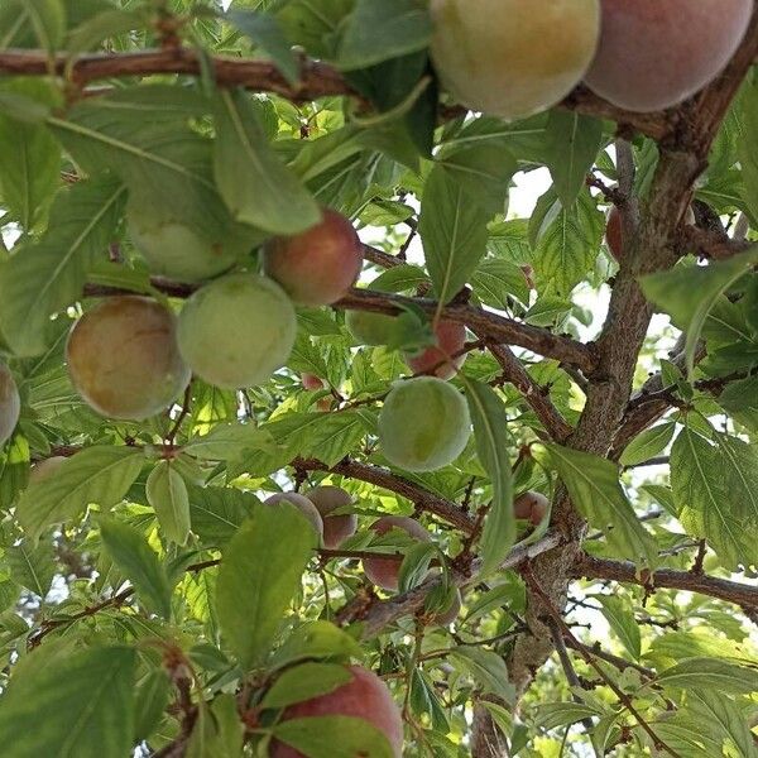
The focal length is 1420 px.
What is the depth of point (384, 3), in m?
0.42
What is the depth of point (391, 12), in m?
0.43
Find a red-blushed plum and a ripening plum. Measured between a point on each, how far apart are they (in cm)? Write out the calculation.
Red-blushed plum: at (126, 358), depth: about 49.2 cm
Ripening plum: at (353, 705), depth: about 49.3 cm
Difference across the image: about 14.4 cm
Depth difference = 49.3 - 49.2 = 0.1 cm
Straight-line distance = sqrt(difference across the image^2 + depth difference^2) = sqrt(14.4^2 + 0.1^2) = 14.4 cm
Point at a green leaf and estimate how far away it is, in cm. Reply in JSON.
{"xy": [494, 468], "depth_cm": 52.6}
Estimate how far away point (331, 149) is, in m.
0.47
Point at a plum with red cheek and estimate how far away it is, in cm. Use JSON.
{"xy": [316, 260], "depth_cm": 48.2}
